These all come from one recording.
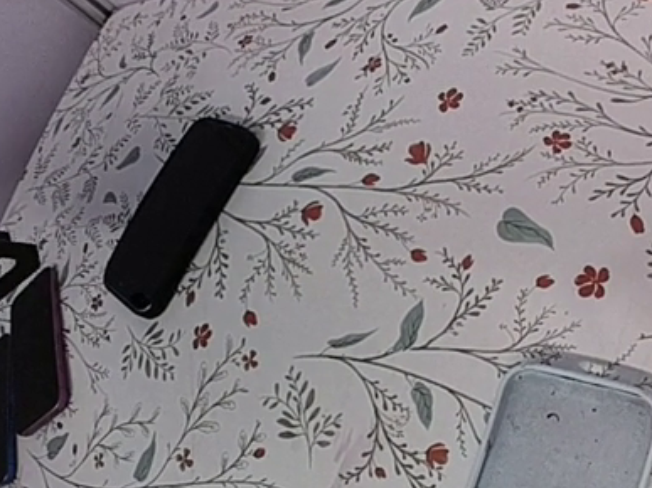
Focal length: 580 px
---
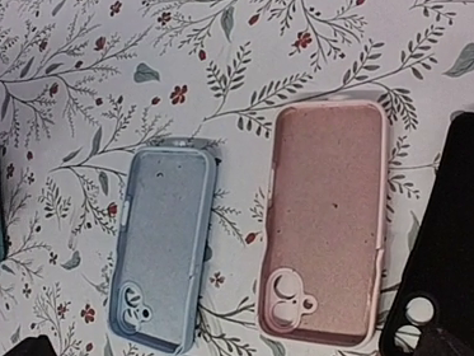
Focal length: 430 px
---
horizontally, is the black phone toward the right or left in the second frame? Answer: right
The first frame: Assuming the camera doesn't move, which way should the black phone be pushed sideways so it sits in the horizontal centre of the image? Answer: right
